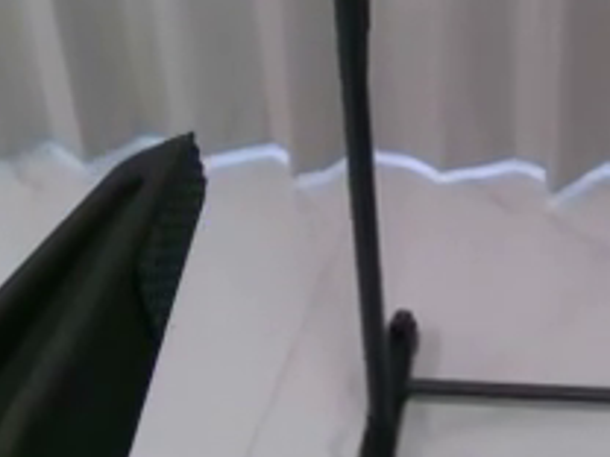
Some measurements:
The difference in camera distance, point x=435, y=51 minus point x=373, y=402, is 0.44 metres.
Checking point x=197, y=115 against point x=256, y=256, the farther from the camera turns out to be point x=197, y=115.
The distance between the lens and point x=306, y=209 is 1.50 metres.
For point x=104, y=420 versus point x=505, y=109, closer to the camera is point x=104, y=420.
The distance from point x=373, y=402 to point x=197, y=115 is 0.74 metres.
